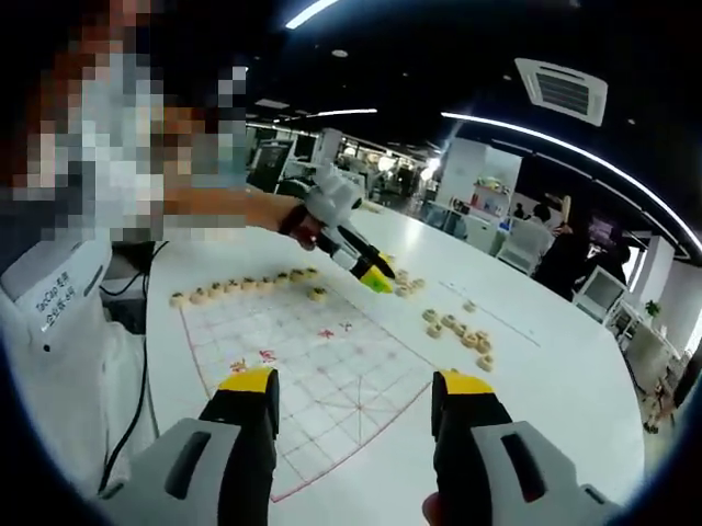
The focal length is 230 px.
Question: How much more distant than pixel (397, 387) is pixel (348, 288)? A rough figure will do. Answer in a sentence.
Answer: Along the optical axis, pixel (348, 288) is offset behind pixel (397, 387) by 0.18m.

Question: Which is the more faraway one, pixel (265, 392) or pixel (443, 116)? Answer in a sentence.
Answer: Checking pixel (265, 392) against pixel (443, 116), the farther from the camera turns out to be pixel (443, 116).

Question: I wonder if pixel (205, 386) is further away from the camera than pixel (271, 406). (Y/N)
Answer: Y

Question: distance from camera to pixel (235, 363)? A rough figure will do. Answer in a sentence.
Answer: Along the camera's viewing axis, pixel (235, 363) is 0.21m out.

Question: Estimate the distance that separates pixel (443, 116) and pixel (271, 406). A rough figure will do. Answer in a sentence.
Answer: The actual distance between pixel (443, 116) and pixel (271, 406) is close to 5.12m.

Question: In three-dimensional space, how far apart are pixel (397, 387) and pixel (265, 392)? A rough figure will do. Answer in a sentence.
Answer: A straight line from pixel (397, 387) to pixel (265, 392) would be 0.20m long.

